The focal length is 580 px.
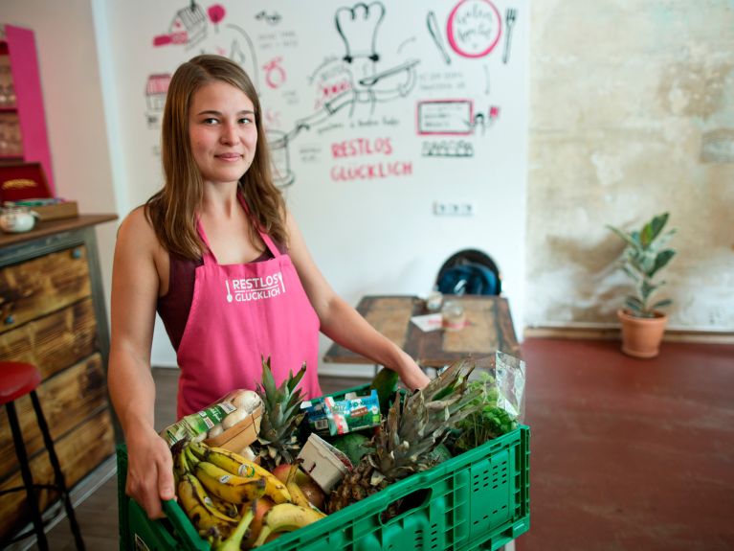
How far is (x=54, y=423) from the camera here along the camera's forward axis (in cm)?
284

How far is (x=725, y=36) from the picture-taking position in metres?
4.15

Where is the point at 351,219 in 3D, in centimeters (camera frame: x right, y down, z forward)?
(-11, -40, 425)

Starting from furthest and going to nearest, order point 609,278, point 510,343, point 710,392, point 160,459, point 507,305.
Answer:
point 609,278
point 710,392
point 507,305
point 510,343
point 160,459

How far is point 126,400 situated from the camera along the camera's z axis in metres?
1.14

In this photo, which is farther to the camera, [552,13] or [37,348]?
[552,13]

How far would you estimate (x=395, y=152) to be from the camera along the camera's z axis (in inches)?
161

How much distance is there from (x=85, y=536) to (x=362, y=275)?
7.83 feet

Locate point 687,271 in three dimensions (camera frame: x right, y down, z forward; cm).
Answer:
(251, -3, 455)

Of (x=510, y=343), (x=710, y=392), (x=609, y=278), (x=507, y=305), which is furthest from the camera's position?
(x=609, y=278)

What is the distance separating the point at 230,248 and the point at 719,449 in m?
2.95

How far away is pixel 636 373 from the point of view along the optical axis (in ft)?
13.4

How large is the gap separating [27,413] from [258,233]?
1.88m

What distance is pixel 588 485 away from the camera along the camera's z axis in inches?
113

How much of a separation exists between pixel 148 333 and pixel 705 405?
11.5 ft

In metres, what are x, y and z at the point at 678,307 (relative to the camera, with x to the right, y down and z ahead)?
(2.47, 0.25, 4.61)

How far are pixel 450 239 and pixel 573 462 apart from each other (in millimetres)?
1720

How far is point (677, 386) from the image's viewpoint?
12.7 feet

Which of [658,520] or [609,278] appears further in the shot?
[609,278]

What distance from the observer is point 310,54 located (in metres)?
4.01

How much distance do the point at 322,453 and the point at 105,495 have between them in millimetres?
2421

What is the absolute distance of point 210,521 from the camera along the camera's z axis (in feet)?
2.83

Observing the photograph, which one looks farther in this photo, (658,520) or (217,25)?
(217,25)
